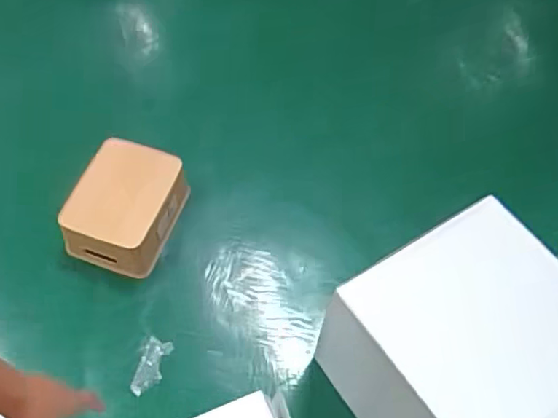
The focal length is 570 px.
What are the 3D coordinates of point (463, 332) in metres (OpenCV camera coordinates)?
(0.256, 0.172, 0.805)

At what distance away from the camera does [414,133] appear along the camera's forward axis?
1514mm

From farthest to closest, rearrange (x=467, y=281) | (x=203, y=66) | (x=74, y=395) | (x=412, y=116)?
1. (x=203, y=66)
2. (x=412, y=116)
3. (x=467, y=281)
4. (x=74, y=395)

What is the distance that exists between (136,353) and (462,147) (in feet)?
3.187

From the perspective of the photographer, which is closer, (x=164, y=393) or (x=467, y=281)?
(x=467, y=281)

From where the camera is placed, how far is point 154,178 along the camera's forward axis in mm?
1112

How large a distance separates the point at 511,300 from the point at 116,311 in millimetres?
693

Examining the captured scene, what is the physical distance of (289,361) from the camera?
104.0 centimetres

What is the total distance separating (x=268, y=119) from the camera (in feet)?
4.772

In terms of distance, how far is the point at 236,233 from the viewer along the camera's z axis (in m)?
1.228

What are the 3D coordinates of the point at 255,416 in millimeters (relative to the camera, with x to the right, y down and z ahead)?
(-29, 247, 674)

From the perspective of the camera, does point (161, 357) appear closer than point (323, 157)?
Yes

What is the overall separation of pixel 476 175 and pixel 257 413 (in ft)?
3.253

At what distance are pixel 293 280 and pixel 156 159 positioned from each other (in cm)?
36.6

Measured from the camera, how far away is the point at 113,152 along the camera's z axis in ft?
3.671

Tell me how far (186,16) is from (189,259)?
0.965 metres

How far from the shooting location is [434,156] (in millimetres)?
1486

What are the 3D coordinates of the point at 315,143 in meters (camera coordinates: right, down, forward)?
(0.094, -0.168, 1.488)

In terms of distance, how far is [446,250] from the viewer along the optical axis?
0.855 metres

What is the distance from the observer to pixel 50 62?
1.934 m

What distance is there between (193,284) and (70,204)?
28.0 centimetres

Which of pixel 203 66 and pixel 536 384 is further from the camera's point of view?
pixel 203 66

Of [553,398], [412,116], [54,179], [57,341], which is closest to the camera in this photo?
[553,398]
